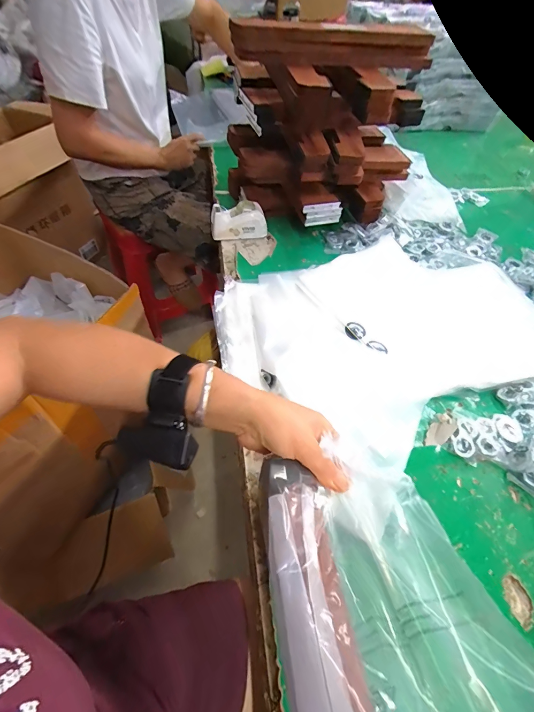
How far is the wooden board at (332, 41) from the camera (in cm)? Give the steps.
Edge pixels: (232, 42), (429, 48)
Physical span ≈ 35.7 cm
Span in the image = √((429 − 232)² + (48 − 42)²) = 197 px
Focal length ≈ 340 px
Depth = focal length × physical span / span in the image = 340 × 35.7 / 197 = 61.6 cm
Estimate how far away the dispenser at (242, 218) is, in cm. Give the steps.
Edge pixels: (211, 221), (266, 221)
Physical span ≈ 11.6 cm
Span in the image = 266 − 211 = 55 px
Depth = focal length × physical span / span in the image = 340 × 11.6 / 55 = 71.7 cm
